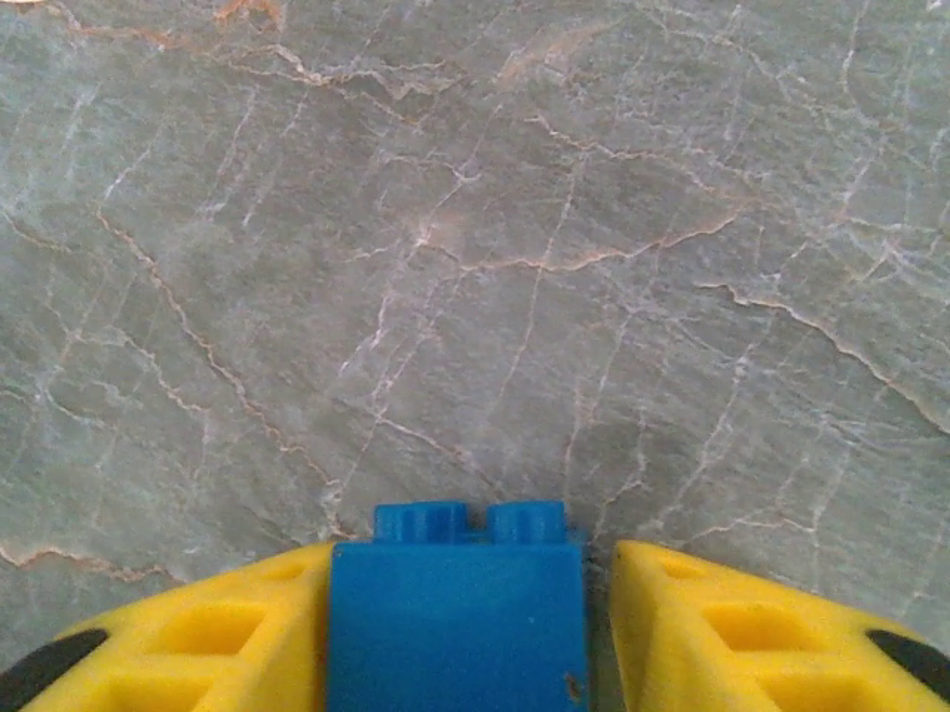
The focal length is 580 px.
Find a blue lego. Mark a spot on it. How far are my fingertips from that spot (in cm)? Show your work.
Where the fingertips would meet: at (483, 569), depth ≈ 9.3 cm
Blue lego: at (456, 616), depth ≈ 7.5 cm
Ahead = object depth − fingertip depth = 7.5 − 9.3 = -1.8 cm
Right of the fingertips ≈ -0.4 cm
Down from the fingertips ≈ -0.1 cm
Straight-line distance = √(ahead² + right² + down²) = √((-1.8)² + (-0.4)² + (-0.1)²) = 1.8 cm
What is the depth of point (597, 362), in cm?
10.4
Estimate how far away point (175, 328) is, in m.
0.12
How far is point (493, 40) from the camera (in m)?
0.12
